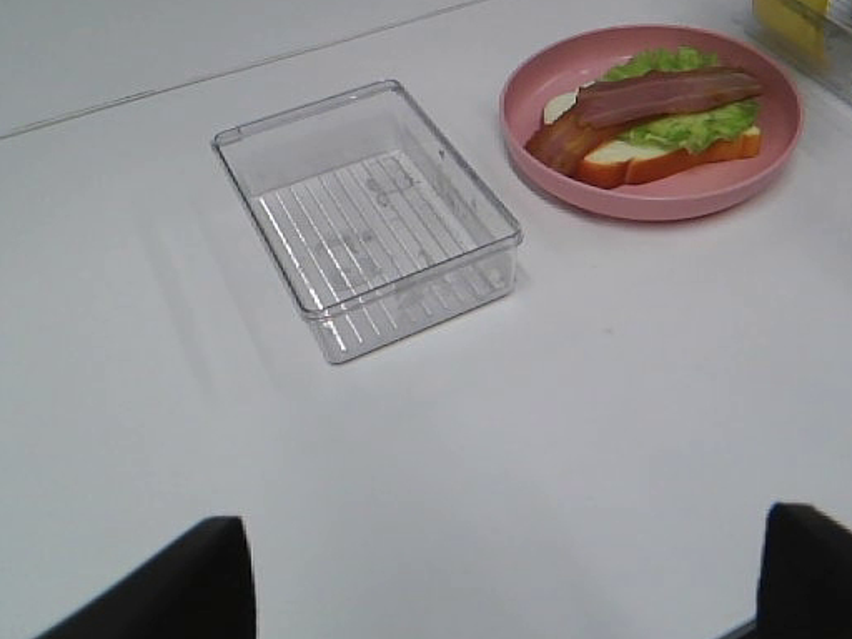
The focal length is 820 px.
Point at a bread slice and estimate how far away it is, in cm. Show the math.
Pixel: (616, 163)
Edges: (578, 167), (757, 150)
Size in pixels = sqrt((757 - 578)**2 + (167 - 150)**2) = 180 px
True size ~ 12.7 cm
Depth = focal length * true size / size in pixels = 820 * 12.7 / 180 = 57.9 cm
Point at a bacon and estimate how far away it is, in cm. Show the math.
Pixel: (613, 104)
Edges: (574, 108), (755, 78)
Size in pixels = sqrt((755 - 574)**2 + (108 - 78)**2) = 183 px
True size ~ 13.2 cm
Depth = focal length * true size / size in pixels = 820 * 13.2 / 183 = 59.1 cm
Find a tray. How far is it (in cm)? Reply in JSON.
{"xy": [388, 237], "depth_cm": 54.0}
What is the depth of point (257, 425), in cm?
44.4
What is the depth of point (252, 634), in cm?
12.1
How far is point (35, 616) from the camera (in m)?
0.378
